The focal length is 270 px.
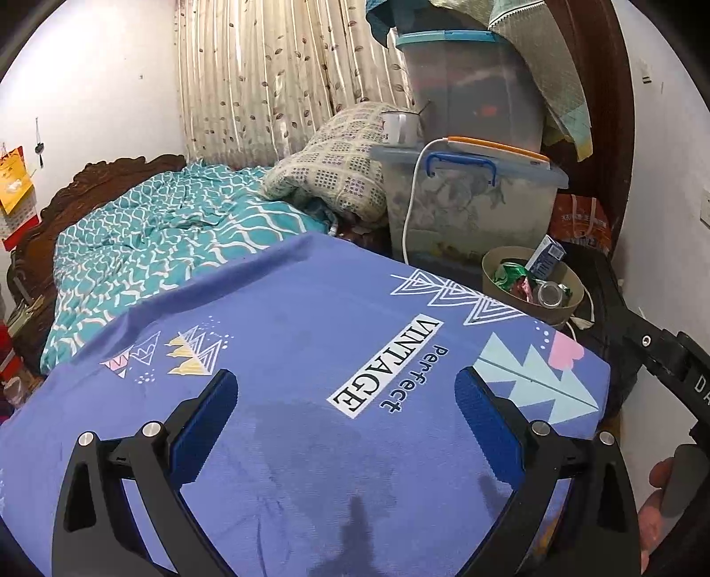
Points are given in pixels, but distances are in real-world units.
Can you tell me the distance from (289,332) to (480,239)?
1.568ft

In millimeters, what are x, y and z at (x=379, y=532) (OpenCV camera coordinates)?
(23, 175, 148)

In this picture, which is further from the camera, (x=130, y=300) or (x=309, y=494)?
(x=130, y=300)

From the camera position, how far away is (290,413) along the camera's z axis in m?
0.252

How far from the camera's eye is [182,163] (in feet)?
5.983

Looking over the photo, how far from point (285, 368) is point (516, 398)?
258 millimetres

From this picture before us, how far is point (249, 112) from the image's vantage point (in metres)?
1.363

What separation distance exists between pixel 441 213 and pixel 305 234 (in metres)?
0.315

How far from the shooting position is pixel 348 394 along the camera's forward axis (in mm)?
265

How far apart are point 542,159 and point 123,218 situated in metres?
2.039

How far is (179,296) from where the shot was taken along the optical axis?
17.51 inches

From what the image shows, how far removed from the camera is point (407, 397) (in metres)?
0.253

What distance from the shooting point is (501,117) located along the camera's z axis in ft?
1.427

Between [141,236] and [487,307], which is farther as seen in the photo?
[141,236]

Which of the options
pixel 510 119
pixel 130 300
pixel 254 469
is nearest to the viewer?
pixel 254 469

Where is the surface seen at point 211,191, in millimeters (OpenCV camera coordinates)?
(-784, -612, 1333)

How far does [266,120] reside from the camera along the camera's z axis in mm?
1354

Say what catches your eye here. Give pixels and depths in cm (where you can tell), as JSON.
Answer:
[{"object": "teal patterned bedspread", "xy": [146, 239]}, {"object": "purple cloth", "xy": [288, 337], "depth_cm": 35.4}]
